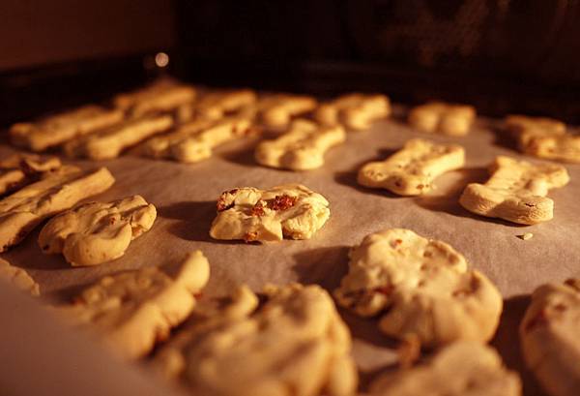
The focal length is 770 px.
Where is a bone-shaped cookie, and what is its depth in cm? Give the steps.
Pixel: (420, 289)
Edges: (350, 263), (499, 318)
Size in pixels = sqrt((499 - 350)^2 + (318 - 263)^2) = 159 px
True size: about 5.5 cm
Distance from the camera = focal length * true size / size in pixels = 770 * 5.5 / 159 = 26.6 cm
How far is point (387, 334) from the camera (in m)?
0.260
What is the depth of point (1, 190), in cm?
35.0
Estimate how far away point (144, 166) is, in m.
0.381
